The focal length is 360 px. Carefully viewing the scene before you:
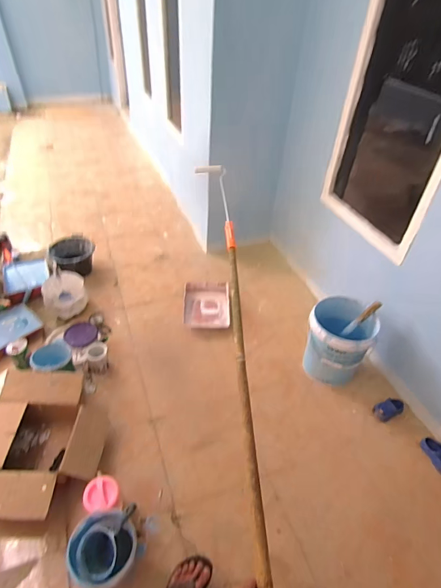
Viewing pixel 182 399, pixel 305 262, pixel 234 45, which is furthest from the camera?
pixel 305 262

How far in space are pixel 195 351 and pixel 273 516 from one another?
89.2 cm

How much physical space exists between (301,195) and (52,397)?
82.49 inches

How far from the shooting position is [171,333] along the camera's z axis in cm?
210.5

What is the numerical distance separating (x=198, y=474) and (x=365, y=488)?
70.6cm

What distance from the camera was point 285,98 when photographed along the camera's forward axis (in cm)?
232.1

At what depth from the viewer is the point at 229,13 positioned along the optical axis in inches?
76.22

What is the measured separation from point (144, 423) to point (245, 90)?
79.35 inches

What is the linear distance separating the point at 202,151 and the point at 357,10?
1.156m

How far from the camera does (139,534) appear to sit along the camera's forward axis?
1287 mm

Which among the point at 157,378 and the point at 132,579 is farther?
the point at 157,378

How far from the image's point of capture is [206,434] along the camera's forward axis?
1665 mm

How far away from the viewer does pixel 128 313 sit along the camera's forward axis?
2.244m

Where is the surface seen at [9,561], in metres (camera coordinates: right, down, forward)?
(-0.761, 0.964, 1.239)

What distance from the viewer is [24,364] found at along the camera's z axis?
5.779ft

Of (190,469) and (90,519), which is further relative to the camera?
(190,469)

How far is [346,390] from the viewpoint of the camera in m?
1.882

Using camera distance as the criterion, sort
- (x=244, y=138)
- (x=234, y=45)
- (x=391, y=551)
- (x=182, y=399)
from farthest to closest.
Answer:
(x=244, y=138) > (x=234, y=45) > (x=182, y=399) > (x=391, y=551)

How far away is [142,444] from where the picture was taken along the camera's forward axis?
1.606m

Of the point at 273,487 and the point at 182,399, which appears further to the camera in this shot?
the point at 182,399

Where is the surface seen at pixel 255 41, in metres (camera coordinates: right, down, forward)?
(0.198, -1.425, 2.078)

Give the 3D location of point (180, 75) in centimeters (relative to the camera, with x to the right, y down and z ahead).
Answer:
(-28.4, -153.3, 256.2)

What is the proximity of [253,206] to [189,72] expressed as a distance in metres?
0.992
